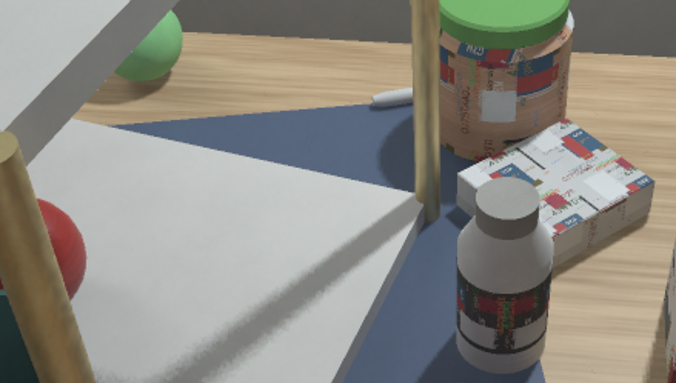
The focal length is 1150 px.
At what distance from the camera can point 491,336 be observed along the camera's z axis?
1.853ft

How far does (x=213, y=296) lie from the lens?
0.618 metres

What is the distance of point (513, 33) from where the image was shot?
2.105ft

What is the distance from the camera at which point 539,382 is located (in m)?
0.576
